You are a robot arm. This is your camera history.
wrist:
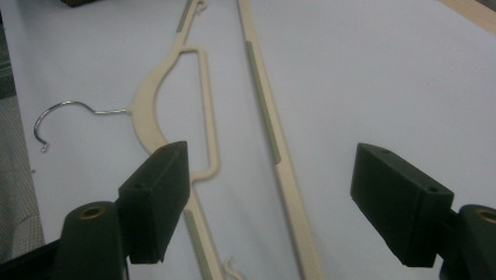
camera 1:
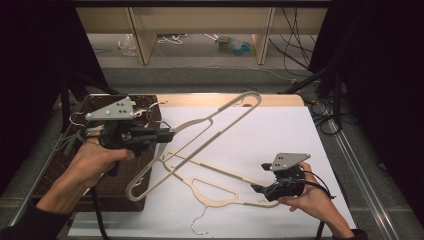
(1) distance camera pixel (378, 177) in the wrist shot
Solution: 8.6 cm
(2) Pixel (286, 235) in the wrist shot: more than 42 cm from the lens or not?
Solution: no
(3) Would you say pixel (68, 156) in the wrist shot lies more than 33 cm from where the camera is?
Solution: no
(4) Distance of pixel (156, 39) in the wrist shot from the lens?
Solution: 27.7 cm
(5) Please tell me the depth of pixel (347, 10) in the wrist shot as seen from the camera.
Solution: 31.7 cm
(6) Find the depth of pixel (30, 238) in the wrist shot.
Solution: 20.5 cm
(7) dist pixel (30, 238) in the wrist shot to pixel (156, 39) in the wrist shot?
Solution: 21.9 cm
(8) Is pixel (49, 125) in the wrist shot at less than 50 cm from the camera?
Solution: yes
